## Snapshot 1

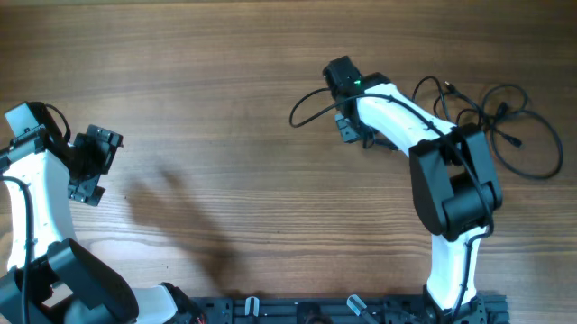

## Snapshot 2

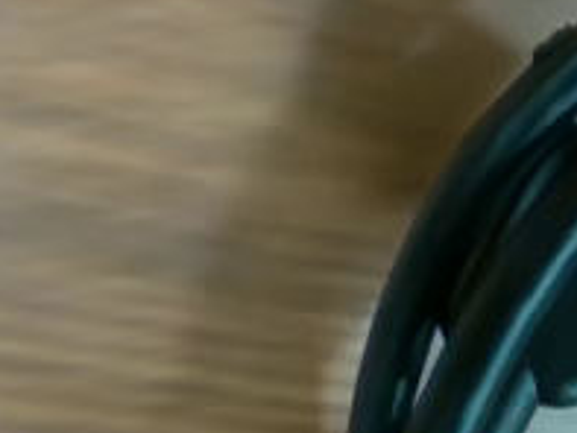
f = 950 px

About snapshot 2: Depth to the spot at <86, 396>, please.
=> Relative to the camera, the spot at <86, 396> sits at a depth of 9.4 centimeters.
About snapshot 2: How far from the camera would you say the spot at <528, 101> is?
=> The distance from the camera to the spot at <528, 101> comes out to 8.2 centimeters.
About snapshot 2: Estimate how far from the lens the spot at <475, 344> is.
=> From where the picture was taken, the spot at <475, 344> is about 8.0 centimeters away.
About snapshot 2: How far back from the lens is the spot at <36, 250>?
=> The camera is separated from the spot at <36, 250> by 8.9 centimeters.
